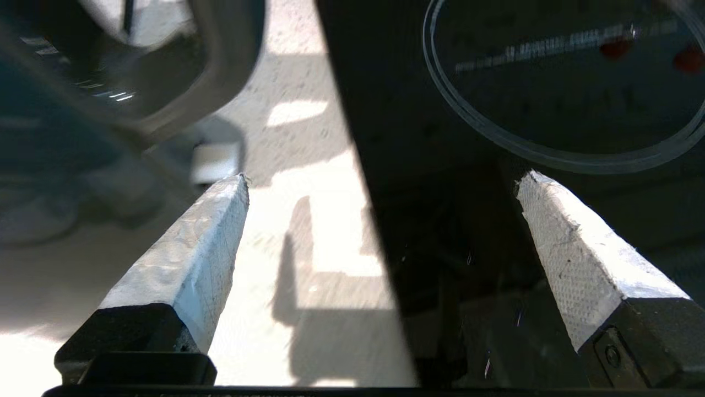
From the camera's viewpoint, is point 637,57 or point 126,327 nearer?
point 126,327

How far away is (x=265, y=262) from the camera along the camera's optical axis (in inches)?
7.79

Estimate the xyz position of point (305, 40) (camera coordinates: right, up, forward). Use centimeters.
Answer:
(-3.5, 11.9, 26.2)

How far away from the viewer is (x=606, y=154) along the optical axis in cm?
21.9

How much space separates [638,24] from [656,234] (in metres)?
0.169

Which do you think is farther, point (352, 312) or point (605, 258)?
point (352, 312)

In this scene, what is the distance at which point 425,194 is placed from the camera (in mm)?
210

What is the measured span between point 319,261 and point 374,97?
115mm

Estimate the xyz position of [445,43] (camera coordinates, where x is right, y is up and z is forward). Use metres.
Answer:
(0.067, 0.115, 0.257)

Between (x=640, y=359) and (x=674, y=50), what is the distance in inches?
11.30

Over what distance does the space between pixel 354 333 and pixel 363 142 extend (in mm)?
113

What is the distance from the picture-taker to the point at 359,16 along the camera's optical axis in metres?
0.270

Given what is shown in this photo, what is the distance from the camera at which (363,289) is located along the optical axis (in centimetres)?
19.1

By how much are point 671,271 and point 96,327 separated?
25.1 cm

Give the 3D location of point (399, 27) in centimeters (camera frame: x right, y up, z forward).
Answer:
(3.4, 13.0, 26.5)

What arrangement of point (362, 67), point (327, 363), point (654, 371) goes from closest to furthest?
point (654, 371)
point (327, 363)
point (362, 67)

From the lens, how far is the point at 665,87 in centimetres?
23.9

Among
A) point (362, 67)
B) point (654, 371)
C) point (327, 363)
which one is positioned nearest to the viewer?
point (654, 371)

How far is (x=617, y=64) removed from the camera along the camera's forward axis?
248 millimetres

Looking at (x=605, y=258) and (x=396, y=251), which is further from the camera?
(x=396, y=251)

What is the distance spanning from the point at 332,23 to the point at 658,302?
0.852 feet

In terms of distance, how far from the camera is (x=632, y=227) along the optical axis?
0.200m

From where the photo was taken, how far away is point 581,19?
266 mm
